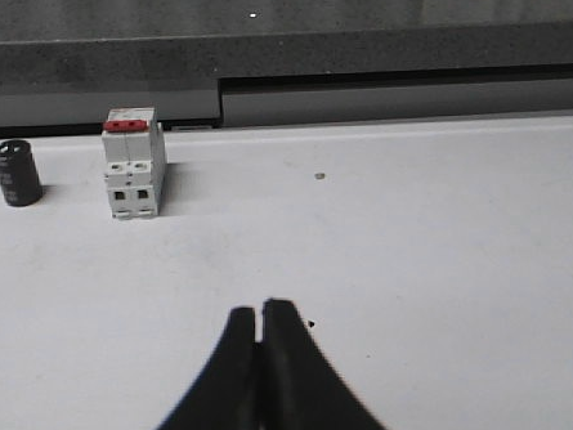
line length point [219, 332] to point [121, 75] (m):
0.267
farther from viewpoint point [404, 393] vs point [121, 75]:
point [121, 75]
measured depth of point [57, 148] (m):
0.576
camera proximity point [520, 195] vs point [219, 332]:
point [219, 332]
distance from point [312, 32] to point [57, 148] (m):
0.255
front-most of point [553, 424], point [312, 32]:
point [553, 424]
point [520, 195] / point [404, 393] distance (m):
0.221
